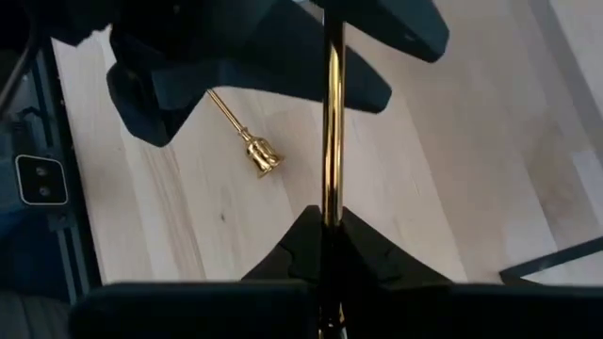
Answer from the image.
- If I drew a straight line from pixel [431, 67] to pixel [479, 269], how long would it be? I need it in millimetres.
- 205 millimetres
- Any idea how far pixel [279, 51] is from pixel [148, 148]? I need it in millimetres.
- 246 millimetres
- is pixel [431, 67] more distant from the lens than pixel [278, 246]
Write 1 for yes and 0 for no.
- 1
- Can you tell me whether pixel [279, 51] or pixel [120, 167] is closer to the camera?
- Pixel [279, 51]
